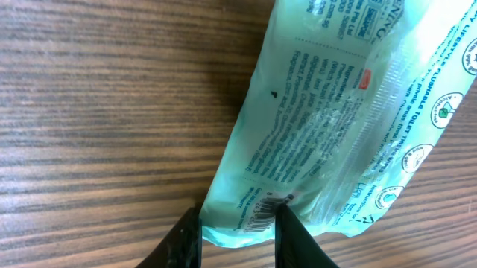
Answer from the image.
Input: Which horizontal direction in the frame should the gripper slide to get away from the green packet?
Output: left
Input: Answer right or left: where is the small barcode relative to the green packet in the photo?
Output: left
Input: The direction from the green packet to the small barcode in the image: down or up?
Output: down
